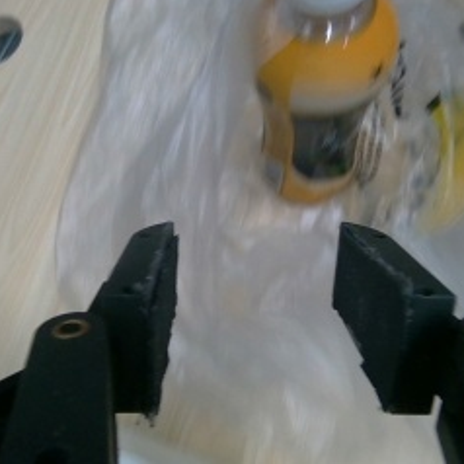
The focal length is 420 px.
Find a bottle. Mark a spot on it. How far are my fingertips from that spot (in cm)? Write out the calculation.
Where the fingertips would meet: pixel (256, 258), depth ≈ 11.4 cm
Bottle: pixel (328, 59), depth ≈ 15.2 cm
Forward = object depth - fingertip depth = 15.2 - 11.4 = 3.8 cm
Right of the fingertips ≈ 2.9 cm
Down from the fingertips ≈ -6.9 cm
Total distance = sqrt(forward^2 + right^2 + down^2) = sqrt(3.8^2 + 2.9^2 + (-6.9)^2) = 8.4 cm
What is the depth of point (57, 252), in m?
0.29
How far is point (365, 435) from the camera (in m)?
0.23
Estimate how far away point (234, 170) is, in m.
0.28
